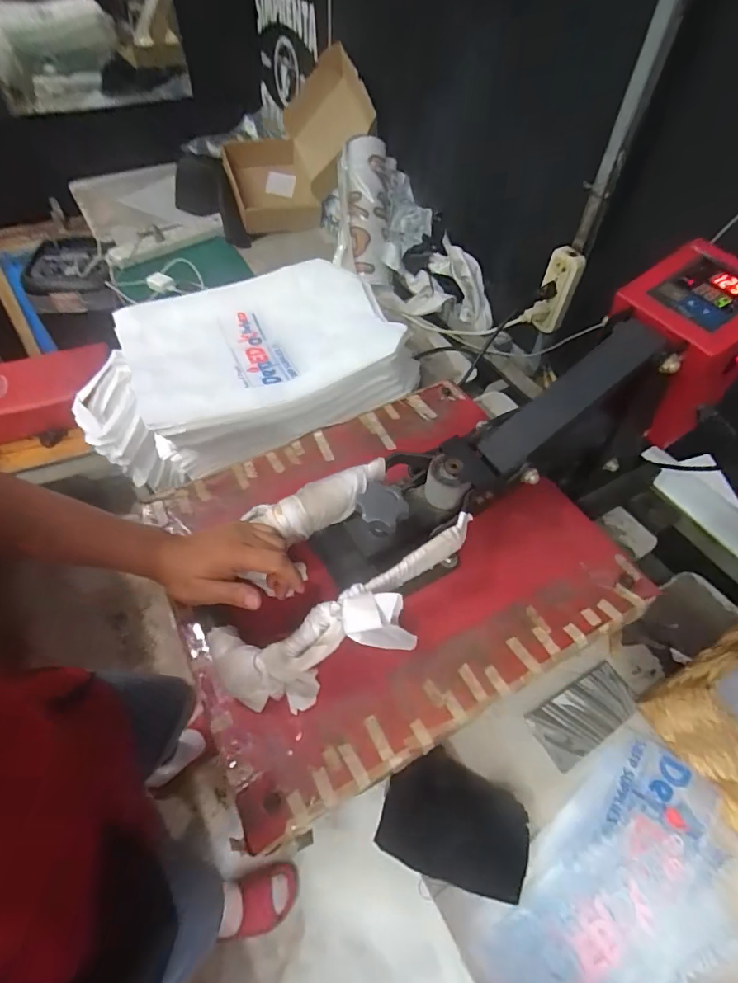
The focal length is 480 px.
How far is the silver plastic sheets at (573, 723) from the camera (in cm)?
61.0
